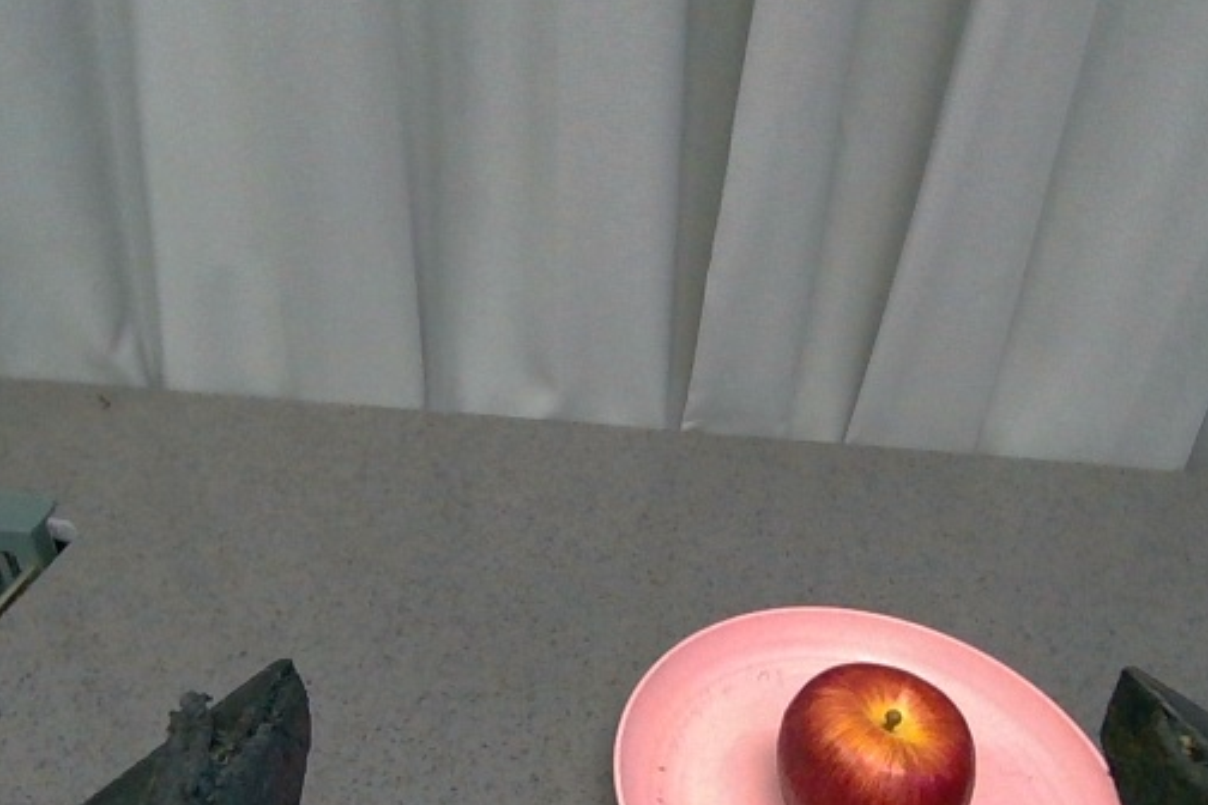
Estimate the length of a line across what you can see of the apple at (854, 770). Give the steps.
Actual size ≈ 7.6 cm
Edges: (780, 770), (974, 770)
Size in pixels = 974 − 780 = 194 px
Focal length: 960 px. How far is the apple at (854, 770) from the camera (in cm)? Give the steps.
Distance = focal length × actual size / size in pixels = 960 × 7.6 / 194 = 37.6 cm
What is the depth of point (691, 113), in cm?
61.9
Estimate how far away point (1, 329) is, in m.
0.717
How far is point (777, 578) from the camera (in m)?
0.583
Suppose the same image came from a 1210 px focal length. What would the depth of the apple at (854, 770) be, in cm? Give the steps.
Distance = focal length × actual size / size in pixels = 1210 × 7.6 / 194 = 47.4 cm
